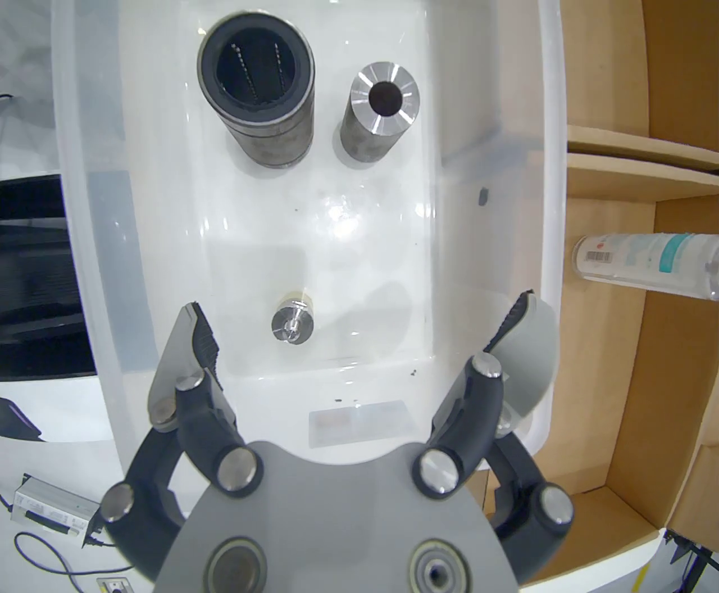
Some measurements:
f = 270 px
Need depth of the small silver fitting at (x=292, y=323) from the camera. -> roughly 15.2cm
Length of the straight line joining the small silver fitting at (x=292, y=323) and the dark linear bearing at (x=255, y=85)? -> roughly 14.1cm
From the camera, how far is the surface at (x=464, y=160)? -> roughly 16.7cm
